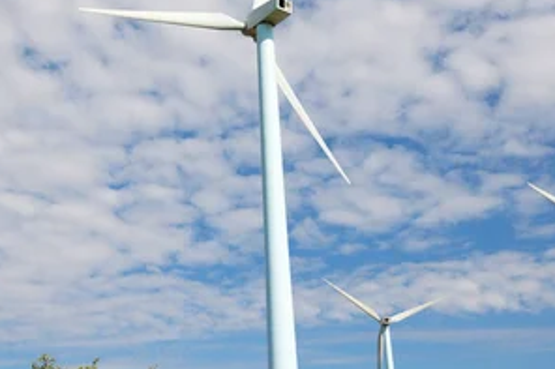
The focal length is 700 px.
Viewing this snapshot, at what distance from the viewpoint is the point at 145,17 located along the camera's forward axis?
2540 inches

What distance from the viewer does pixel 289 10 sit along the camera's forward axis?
6627cm

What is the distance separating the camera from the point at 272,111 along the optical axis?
63.0m

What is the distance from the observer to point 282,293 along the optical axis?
58353mm

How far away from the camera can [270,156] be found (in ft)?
202

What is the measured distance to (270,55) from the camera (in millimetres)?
65364
